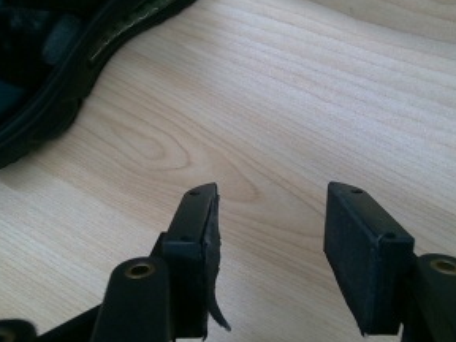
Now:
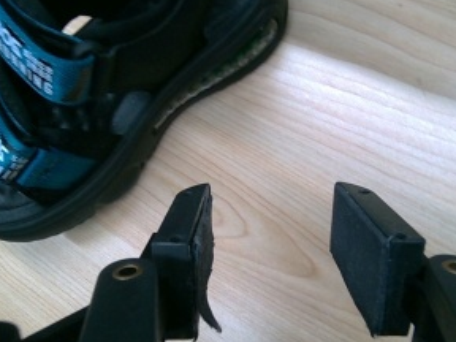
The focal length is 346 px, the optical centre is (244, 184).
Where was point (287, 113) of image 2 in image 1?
[226, 45]
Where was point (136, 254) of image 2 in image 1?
[77, 193]
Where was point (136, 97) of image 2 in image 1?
[66, 24]
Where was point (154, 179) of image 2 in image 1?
[93, 117]
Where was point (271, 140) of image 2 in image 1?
[211, 72]
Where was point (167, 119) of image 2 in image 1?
[102, 52]
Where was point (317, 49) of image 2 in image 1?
out of view
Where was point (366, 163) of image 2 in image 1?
[304, 90]
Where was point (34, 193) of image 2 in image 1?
out of view
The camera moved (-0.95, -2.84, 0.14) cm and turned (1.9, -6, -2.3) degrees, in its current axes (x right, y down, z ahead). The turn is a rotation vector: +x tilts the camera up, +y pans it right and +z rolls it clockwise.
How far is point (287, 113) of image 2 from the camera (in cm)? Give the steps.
In image 1: (226, 45)
Lens distortion: small
With the camera's turn undone = (226, 45) rotated by (-1.9, 6, 2.3) degrees = (268, 58)
Disparity in y = 58 - 113 = -55 px
Pixels from centre = 58 - 184 = -126 px
Depth = (focal length × move down - pixels from centre × move ahead) / disparity = (346 × (-2.84) - (-126) × 0.14) / (-55) = (-982.64 - (-17.64)) / (-55) = -965 / (-55) = 17.5 cm
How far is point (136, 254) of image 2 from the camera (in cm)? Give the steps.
In image 1: (77, 193)
Lens distortion: small
With the camera's turn undone = (77, 193) rotated by (-1.9, 6, 2.3) degrees = (119, 198)
Disparity in y = 198 - 254 = -56 px
Pixels from centre = 198 - 184 = 14 px
Depth = (focal length × move down - pixels from centre × move ahead) / disparity = (346 × (-2.84) - 14 × 0.14) / (-56) = (-982.64 - 1.96) / (-56) = -984.6 / (-56) = 17.6 cm
